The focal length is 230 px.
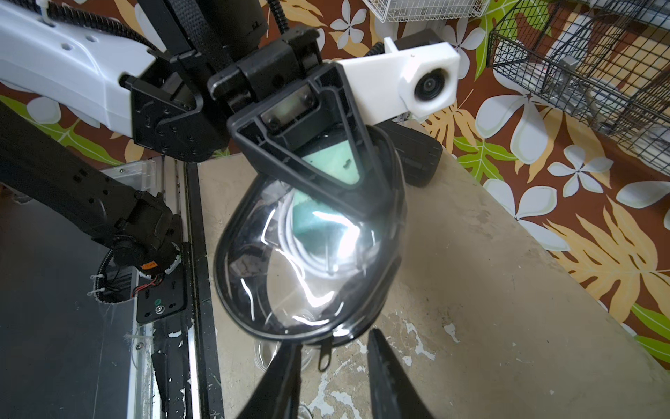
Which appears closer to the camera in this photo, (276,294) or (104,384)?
(276,294)

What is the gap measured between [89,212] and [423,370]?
0.52 meters

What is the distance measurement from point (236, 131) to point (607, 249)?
0.69 metres

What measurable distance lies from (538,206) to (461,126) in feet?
0.91

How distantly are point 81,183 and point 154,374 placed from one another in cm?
26.8

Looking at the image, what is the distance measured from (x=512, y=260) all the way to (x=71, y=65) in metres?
0.70

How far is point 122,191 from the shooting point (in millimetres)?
329

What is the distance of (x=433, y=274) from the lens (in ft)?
1.58

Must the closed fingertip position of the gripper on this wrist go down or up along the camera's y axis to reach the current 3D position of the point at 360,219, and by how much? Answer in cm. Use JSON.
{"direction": "up", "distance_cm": 4.7}

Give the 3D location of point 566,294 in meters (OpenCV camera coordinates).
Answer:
(0.479, 0.164, 0.481)

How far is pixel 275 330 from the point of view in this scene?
8.4 cm

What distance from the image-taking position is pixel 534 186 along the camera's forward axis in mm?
549

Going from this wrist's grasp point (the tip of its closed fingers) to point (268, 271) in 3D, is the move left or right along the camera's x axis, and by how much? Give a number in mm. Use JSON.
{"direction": "left", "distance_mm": 28}

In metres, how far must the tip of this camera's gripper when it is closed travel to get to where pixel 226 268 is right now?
0.05

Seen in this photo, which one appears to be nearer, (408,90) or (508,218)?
(408,90)

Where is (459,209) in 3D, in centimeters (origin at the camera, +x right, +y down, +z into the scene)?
(31.9, 0.2, 59.3)

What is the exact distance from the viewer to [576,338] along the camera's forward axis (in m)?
0.43

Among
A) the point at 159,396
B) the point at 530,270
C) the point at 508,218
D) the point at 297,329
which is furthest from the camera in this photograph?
the point at 508,218

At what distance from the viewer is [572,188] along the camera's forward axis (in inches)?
19.11

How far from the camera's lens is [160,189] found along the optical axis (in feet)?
1.81

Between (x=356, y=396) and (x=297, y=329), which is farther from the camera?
(x=356, y=396)

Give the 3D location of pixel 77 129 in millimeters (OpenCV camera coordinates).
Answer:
(-539, -156, 495)

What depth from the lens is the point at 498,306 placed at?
45.5 centimetres

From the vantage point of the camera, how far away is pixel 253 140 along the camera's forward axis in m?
0.12

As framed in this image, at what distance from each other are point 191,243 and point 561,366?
2.327ft

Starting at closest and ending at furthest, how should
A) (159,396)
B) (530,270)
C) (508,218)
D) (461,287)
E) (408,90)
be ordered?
(408,90), (159,396), (461,287), (530,270), (508,218)

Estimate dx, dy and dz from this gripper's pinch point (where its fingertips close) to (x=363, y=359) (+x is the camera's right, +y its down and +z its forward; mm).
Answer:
(48, 178, 288)
